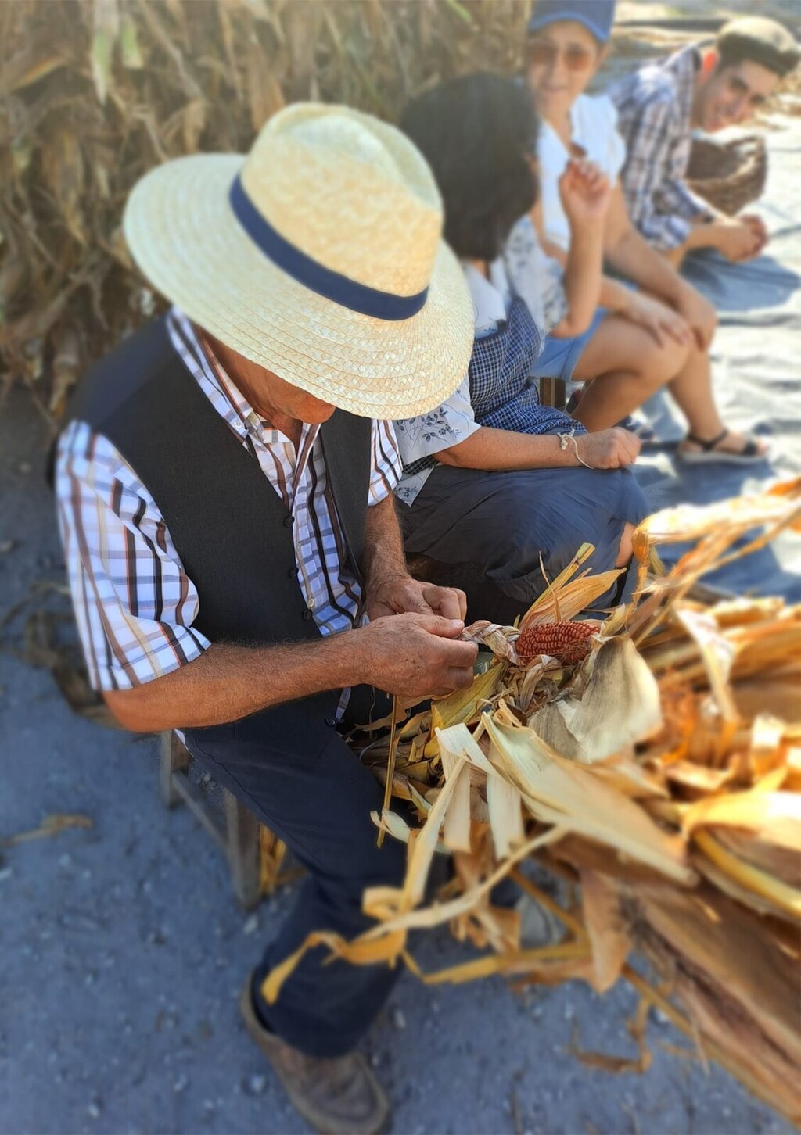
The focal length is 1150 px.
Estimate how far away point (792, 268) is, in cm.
328.2
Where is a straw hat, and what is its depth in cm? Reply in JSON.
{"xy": [315, 259], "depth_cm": 128.8}
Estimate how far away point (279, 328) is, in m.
1.33
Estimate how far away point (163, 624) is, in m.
1.42
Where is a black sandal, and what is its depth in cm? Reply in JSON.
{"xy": [720, 454], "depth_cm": 280.9}
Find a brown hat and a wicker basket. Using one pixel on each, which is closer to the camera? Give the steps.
Brown hat: pixel (758, 44), depth ≈ 293.8 cm
Wicker basket: pixel (728, 171), depth ≈ 342.3 cm
Comparison: 293.8 < 342.3
Closer: brown hat
